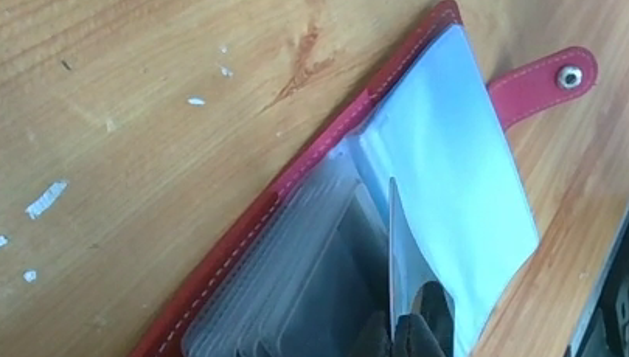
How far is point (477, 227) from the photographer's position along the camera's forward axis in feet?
0.725

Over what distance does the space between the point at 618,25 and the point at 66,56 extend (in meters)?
0.347

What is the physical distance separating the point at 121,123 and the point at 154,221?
20 millimetres

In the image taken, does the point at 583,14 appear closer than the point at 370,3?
No

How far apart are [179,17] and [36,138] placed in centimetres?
4.0

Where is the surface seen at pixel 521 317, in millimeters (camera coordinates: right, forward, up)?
(90, 278, -60)

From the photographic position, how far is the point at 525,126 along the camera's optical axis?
0.281 metres

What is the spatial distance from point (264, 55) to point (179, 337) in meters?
0.068

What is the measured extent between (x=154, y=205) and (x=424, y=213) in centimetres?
8.7

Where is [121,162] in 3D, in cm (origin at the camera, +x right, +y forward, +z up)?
(-3.6, 13.3, 0.3)

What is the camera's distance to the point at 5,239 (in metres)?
0.116

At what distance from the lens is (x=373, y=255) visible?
0.534 feet

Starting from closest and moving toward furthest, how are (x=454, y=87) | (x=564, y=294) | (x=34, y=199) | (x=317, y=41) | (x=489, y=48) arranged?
(x=34, y=199) < (x=317, y=41) < (x=454, y=87) < (x=489, y=48) < (x=564, y=294)

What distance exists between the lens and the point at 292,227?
0.153m

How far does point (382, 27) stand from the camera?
0.199 m

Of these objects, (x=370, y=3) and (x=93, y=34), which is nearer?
(x=93, y=34)

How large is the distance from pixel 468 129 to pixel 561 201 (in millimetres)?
123

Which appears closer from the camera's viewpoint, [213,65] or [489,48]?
[213,65]

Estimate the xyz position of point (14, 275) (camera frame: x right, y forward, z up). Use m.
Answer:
(-0.049, 0.117, -0.016)

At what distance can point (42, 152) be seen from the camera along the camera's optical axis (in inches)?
4.78

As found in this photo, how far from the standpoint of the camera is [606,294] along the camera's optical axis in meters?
0.367

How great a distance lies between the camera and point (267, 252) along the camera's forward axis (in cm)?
14.8

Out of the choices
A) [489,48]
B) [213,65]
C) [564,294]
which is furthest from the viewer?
[564,294]
